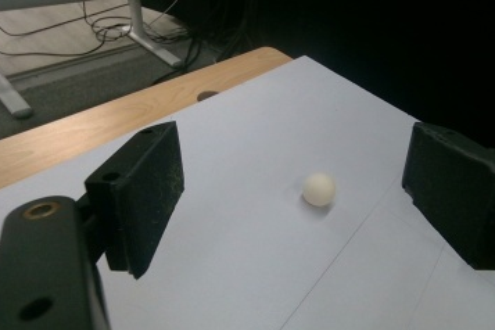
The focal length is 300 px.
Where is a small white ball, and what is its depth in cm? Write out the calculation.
Position in the image: (319, 189)
Endpoints: (318, 172), (318, 205)
Apparent size = 205 - 172 = 33 px
Actual size: about 3.9 cm
Depth = focal length * actual size / apparent size = 300 * 3.9 / 33 = 35.5 cm
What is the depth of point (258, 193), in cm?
37.0
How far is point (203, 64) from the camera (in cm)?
187.1
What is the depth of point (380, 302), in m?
0.303
